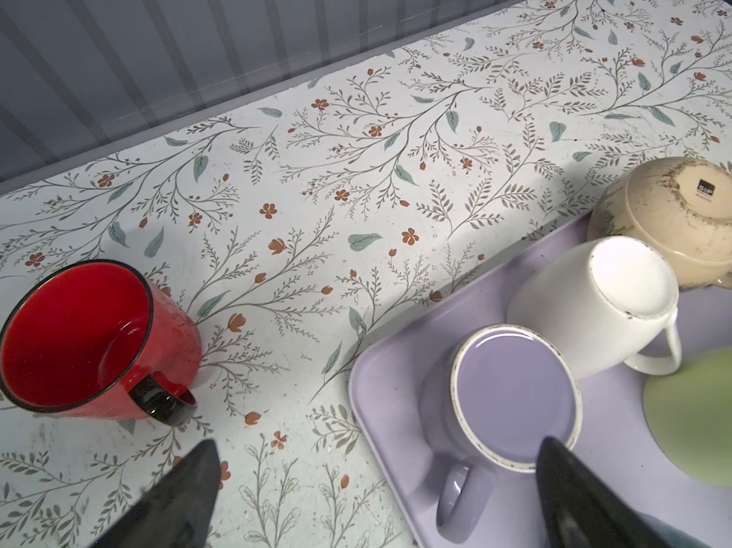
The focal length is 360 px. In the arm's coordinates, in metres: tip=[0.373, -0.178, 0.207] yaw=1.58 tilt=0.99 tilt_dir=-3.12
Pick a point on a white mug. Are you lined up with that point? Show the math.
White mug: at (599, 301)
Spot straight below the gripper: (378, 471)
Error right in the picture ≈ 0.131 m
Error up in the picture ≈ 0.079 m
Picture right, in the arm's axes = (cos(yaw), sin(yaw)) = (cos(1.58), sin(1.58)) = (-0.009, 1.000)
Picture up, in the arm's axes = (-sin(yaw), cos(yaw)) = (-1.000, -0.009)
Move = error right × picture right + error up × picture up = 0.131 × (-0.009, 1.000) + 0.079 × (-1.000, -0.009) = (-0.080, 0.130) m
Target = tip + move = (0.373, -0.178) + (-0.080, 0.130) = (0.293, -0.048) m
Distance to move = √((-0.080)² + 0.130²) = 0.153 m
Lined up (within 0.02 m)? 0.153 ≥ 0.02, so no
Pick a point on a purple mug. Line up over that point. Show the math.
Purple mug: at (499, 398)
Spot straight below the gripper: (378, 471)
Error right in the picture ≈ 0.069 m
Error up in the picture ≈ 0.031 m
Picture right, in the arm's axes = (cos(yaw), sin(yaw)) = (cos(1.58), sin(1.58)) = (-0.009, 1.000)
Picture up, in the arm's axes = (-sin(yaw), cos(yaw)) = (-1.000, -0.009)
Move = error right × picture right + error up × picture up = 0.069 × (-0.009, 1.000) + 0.031 × (-1.000, -0.009) = (-0.032, 0.069) m
Target = tip + move = (0.373, -0.178) + (-0.032, 0.069) = (0.341, -0.109) m
Distance to move = √((-0.032)² + 0.069²) = 0.076 m
Lined up to begin with (within 0.02 m)? 0.076 ≥ 0.02, so no
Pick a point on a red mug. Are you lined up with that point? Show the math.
Red mug: at (100, 345)
Spot straight below the gripper: (378, 471)
Error right in the picture ≈ -0.215 m
Error up in the picture ≈ 0.082 m
Picture right, in the arm's axes = (cos(yaw), sin(yaw)) = (cos(1.58), sin(1.58)) = (-0.009, 1.000)
Picture up, in the arm's axes = (-sin(yaw), cos(yaw)) = (-1.000, -0.009)
Move = error right × picture right + error up × picture up = -0.215 × (-0.009, 1.000) + 0.082 × (-1.000, -0.009) = (-0.080, -0.216) m
Target = tip + move = (0.373, -0.178) + (-0.080, -0.216) = (0.293, -0.394) m
Distance to move = √((-0.080)² + (-0.216)²) = 0.230 m
Lined up (within 0.02 m)? 0.230 ≥ 0.02, so no
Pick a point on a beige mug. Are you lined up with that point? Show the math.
Beige mug: at (677, 203)
Spot straight below the gripper: (378, 471)
Error right in the picture ≈ 0.216 m
Error up in the picture ≈ 0.153 m
Picture right, in the arm's axes = (cos(yaw), sin(yaw)) = (cos(1.58), sin(1.58)) = (-0.009, 1.000)
Picture up, in the arm's axes = (-sin(yaw), cos(yaw)) = (-1.000, -0.009)
Move = error right × picture right + error up × picture up = 0.216 × (-0.009, 1.000) + 0.153 × (-1.000, -0.009) = (-0.155, 0.215) m
Target = tip + move = (0.373, -0.178) + (-0.155, 0.215) = (0.218, 0.037) m
Distance to move = √((-0.155)² + 0.215²) = 0.265 m
Lined up (within 0.02 m)? 0.265 ≥ 0.02, so no
